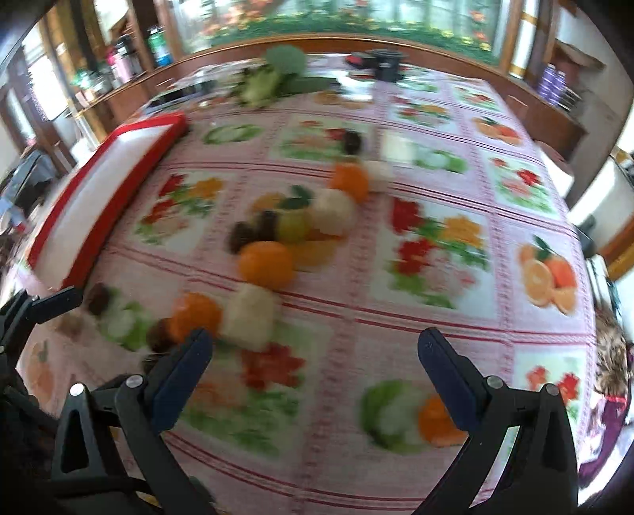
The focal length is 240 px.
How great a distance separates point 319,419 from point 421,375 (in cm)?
6.8

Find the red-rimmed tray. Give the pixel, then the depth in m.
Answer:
(119, 190), 0.197 m

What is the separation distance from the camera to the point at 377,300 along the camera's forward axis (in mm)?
157

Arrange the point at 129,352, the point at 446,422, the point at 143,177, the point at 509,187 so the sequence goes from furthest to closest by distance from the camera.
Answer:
1. the point at 143,177
2. the point at 509,187
3. the point at 129,352
4. the point at 446,422

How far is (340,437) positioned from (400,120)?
340mm

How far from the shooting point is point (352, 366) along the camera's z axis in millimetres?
137

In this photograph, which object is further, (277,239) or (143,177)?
(143,177)

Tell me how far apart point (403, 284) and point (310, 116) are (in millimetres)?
240

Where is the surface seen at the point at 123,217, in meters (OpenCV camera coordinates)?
(-0.221, -0.050, 0.214)

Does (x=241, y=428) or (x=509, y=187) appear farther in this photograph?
(x=509, y=187)

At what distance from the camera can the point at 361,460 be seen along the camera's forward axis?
0.105 metres

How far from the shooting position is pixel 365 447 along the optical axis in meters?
0.110

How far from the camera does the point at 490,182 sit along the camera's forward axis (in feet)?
0.670

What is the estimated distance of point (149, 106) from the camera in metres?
0.371

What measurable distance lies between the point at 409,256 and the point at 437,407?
0.108 m

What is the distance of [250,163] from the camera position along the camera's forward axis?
0.232 m

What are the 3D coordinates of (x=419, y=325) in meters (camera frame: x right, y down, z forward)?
(0.069, 0.042, 0.146)

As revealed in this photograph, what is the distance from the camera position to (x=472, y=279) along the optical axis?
157 mm
